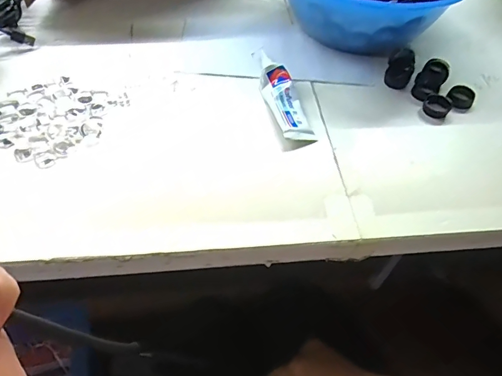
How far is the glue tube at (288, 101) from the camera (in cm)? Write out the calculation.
Edge pixels: (261, 49), (300, 141)
Real span ≈ 11.2 cm
Span in the image = √((300 - 261)² + (141 - 49)²) = 100 px
Focal length ≈ 420 px
Depth = focal length × real span / span in the image = 420 × 11.2 / 100 = 47.0 cm
